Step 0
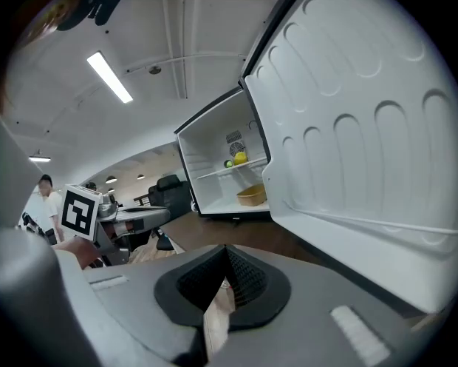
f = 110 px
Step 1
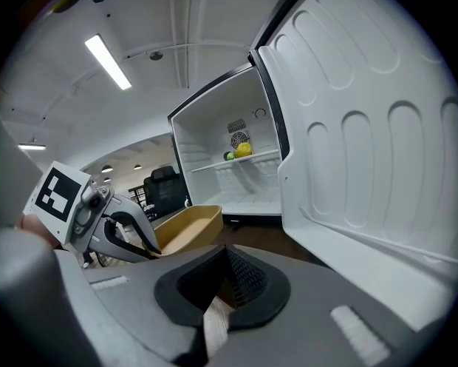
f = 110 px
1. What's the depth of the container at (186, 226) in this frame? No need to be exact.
10 inches
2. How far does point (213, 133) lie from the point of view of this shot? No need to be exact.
23 inches
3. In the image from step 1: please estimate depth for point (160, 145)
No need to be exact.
124 inches
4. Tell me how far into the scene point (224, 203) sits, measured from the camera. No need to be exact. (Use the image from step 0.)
23 inches
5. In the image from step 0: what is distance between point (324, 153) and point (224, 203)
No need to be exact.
20 inches
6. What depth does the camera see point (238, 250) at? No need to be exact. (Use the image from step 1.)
4 inches
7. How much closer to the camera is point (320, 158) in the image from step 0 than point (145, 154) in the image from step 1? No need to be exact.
121 inches
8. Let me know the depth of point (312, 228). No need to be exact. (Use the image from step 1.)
7 inches
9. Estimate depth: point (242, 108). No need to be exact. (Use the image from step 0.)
17 inches
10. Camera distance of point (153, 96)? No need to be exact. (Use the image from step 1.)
92 inches
